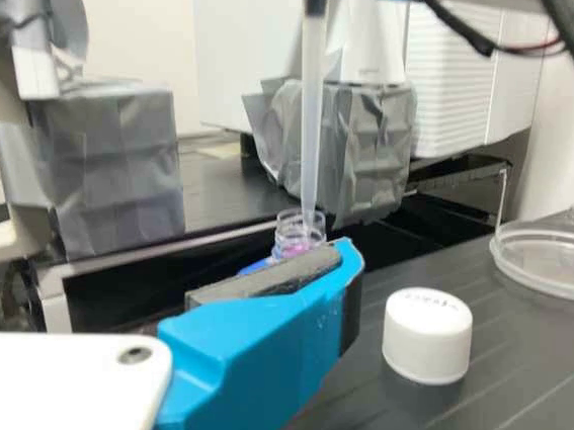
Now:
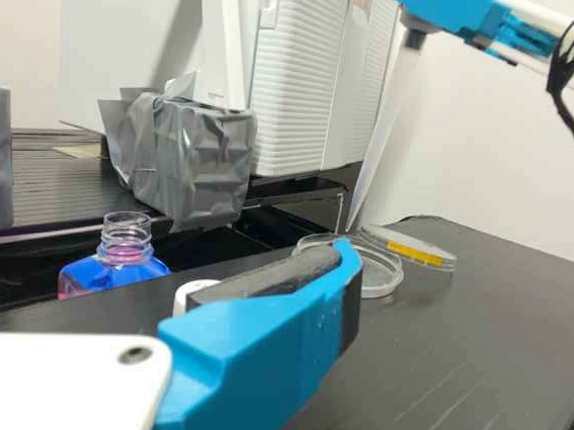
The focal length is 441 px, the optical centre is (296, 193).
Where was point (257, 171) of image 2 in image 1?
[417, 152]
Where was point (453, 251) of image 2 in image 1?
out of view
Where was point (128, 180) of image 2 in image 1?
[277, 176]
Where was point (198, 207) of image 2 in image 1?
[360, 199]
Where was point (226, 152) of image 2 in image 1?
[385, 133]
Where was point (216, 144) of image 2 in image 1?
[375, 125]
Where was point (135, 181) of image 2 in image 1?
[286, 176]
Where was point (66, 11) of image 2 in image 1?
[198, 12]
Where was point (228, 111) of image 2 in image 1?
[386, 87]
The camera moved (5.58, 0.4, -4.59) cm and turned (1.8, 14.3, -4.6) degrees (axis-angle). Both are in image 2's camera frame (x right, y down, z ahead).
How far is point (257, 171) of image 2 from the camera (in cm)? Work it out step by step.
Match in image 1: (417, 152)
Lens distortion: small
With the camera's turn undone = (417, 152) rotated by (-1.8, -14.3, 4.6) degrees = (306, 172)
Parallax in x = 306 − 257 = 49 px
Pixels from centre = 306 − 296 = 10 px
Depth = (focal length × move right − pixels from centre × move ahead) / parallax = (441 × 5.58 − 10 × (-4.59)) / 49 = (2460.78 − (-45.9)) / 49 = 2506.68 / 49 = 51.2 cm
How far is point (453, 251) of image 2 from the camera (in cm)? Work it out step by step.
Match in image 1: out of view, so can't triangulate
Estimated depth ≈ 50.2 cm
